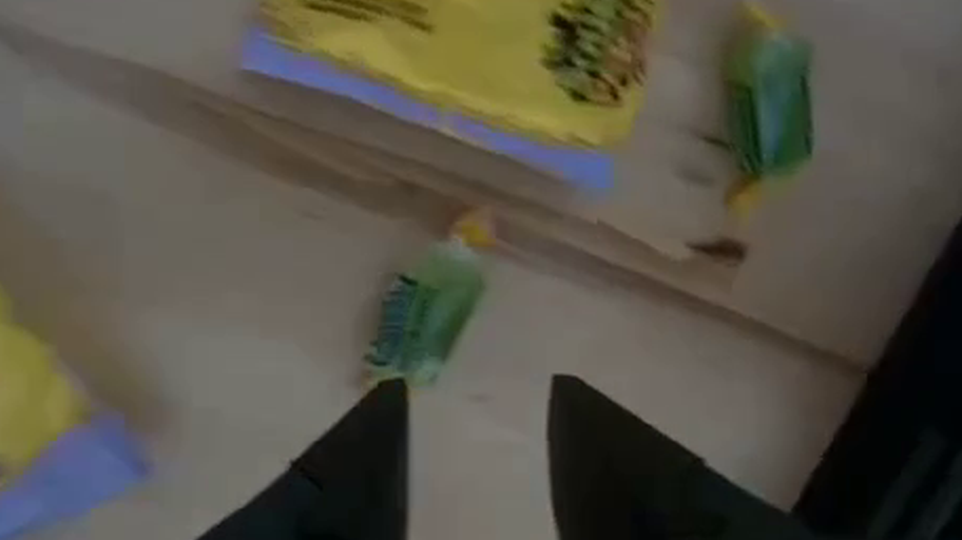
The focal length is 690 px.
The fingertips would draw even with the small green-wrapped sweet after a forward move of 0.043 m.
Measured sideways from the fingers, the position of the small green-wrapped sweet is 0.005 m to the left.
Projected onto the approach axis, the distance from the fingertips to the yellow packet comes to 0.044 m.
